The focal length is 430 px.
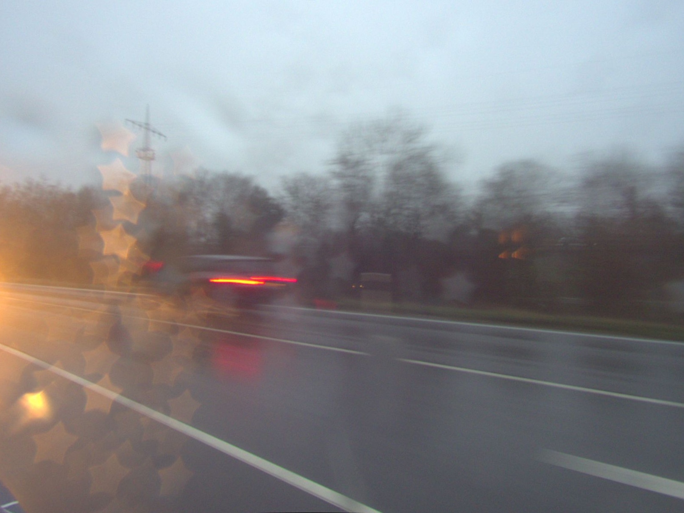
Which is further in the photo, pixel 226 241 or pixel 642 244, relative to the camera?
pixel 226 241

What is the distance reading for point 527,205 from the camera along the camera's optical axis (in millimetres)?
17945

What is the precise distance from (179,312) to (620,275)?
537 inches

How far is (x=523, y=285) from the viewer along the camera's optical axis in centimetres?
1606

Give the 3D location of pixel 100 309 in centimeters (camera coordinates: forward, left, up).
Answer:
(1179, 693, -149)

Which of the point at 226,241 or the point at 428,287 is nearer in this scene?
the point at 428,287

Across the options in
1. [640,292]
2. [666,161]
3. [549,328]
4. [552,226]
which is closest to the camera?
[549,328]

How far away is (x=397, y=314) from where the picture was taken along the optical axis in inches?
408

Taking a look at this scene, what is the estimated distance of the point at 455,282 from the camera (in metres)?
16.8

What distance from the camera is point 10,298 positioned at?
16.1 metres

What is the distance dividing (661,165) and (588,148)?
5346 millimetres

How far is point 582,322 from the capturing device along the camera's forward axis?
30.7ft

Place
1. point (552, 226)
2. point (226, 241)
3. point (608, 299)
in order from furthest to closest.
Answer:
1. point (226, 241)
2. point (552, 226)
3. point (608, 299)

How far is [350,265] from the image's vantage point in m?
22.5

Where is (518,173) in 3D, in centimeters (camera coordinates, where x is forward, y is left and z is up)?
(2864, -1144, 526)

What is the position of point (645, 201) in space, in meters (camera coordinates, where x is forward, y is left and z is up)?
(19.56, -13.21, 2.34)

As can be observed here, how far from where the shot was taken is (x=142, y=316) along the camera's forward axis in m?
10.4

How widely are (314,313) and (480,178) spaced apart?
20101 mm

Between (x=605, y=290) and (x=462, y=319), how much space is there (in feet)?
21.7

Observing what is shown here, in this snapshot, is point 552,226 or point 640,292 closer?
point 640,292

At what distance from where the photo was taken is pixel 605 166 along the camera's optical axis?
67.1ft

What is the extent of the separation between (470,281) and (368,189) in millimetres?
12053

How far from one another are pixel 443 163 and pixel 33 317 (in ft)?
60.6
